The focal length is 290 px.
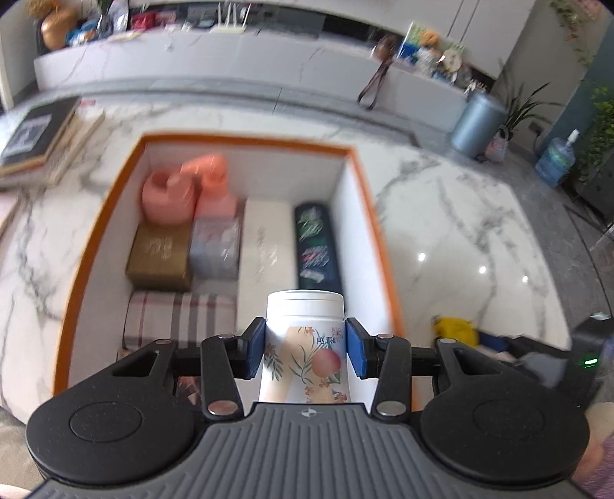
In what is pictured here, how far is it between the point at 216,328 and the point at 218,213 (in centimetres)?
11.0

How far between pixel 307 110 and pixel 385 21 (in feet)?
2.709

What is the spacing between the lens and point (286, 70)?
4.494ft

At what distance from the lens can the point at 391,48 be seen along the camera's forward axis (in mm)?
1254

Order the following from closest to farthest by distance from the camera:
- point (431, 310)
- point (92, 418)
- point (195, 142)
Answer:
point (92, 418) < point (195, 142) < point (431, 310)

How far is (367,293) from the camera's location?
0.221 metres

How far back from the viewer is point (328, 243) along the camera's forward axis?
0.297 metres

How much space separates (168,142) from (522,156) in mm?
2700

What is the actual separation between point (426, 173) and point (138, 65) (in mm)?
1798

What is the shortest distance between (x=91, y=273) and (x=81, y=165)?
0.315 metres

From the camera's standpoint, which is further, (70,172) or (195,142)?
(70,172)

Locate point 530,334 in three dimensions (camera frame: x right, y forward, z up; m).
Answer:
(0.342, 0.332, -0.120)

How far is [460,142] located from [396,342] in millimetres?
1786

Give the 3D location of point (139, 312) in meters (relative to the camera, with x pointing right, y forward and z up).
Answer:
(-0.153, 0.225, -0.050)

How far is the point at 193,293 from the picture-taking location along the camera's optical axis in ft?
0.876

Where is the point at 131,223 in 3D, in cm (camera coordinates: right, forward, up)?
(-16.4, 23.0, 3.1)

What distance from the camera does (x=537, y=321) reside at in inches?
13.79

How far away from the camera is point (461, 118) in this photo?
1422 millimetres

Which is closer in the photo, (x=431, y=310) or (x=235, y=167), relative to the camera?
(x=235, y=167)

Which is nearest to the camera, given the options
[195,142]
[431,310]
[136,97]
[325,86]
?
[195,142]

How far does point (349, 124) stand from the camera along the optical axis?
1.329m

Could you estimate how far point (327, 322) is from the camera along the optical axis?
12.6 cm

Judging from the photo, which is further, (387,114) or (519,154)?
(519,154)
